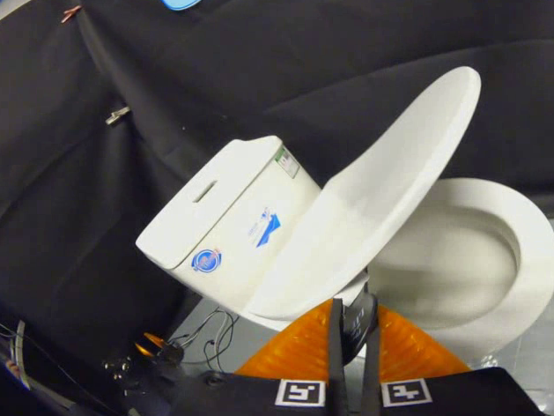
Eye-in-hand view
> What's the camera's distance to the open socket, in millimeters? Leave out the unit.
no open socket in this image
> Point to the tank, then give the depth in millimeters.
228,214, 513 mm
> How much farther from the viewer is the spot at 231,348 than the spot at 487,144, in millimeters? Leave out the unit.
530
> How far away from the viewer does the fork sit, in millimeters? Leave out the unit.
not in view
> Work out how far the spot at 302,207 is from the camera's viewpoint. Answer in millimeters. Leave out the unit.
616
